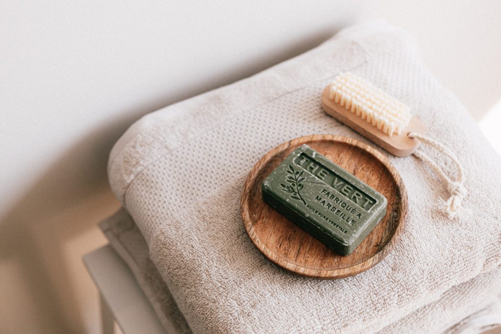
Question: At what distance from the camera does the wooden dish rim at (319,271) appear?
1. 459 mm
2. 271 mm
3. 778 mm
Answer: 1. 459 mm

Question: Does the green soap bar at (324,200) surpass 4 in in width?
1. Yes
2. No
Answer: 2. No

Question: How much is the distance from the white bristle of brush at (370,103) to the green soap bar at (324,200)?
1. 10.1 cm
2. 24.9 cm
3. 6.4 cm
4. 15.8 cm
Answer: 1. 10.1 cm

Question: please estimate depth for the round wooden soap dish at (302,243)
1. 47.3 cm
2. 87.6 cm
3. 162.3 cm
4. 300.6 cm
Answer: 1. 47.3 cm

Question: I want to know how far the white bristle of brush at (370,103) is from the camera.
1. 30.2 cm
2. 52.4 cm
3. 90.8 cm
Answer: 2. 52.4 cm

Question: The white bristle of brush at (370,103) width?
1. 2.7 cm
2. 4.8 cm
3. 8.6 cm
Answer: 1. 2.7 cm

